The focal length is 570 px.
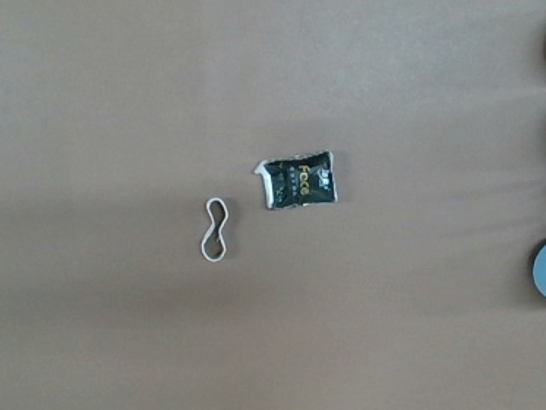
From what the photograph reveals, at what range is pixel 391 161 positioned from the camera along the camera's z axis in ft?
2.014

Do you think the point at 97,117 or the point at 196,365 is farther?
the point at 196,365

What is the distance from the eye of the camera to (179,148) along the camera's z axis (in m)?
0.621

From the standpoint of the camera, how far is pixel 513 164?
608 millimetres

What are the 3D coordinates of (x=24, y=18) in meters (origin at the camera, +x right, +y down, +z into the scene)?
(-0.259, -0.194, 0.603)

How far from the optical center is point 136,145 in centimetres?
62.2

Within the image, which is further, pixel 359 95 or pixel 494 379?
pixel 494 379

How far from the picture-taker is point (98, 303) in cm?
65.4

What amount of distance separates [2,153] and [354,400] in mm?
491

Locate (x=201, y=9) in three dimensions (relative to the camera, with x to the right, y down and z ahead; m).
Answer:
(-0.073, -0.201, 0.595)

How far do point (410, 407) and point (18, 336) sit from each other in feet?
1.553

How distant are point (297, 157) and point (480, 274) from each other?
0.245 metres

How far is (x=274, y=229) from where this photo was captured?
2.074ft

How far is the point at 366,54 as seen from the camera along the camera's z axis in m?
0.596

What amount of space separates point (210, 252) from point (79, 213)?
15.2 cm

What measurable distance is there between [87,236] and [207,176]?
0.503 ft

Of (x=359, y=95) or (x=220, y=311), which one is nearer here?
(x=359, y=95)

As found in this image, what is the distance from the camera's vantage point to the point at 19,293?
655 mm

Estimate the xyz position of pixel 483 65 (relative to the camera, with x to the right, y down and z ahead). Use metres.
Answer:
(0.220, -0.145, 0.591)

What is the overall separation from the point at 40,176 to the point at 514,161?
1.699 ft

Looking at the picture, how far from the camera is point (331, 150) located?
615mm
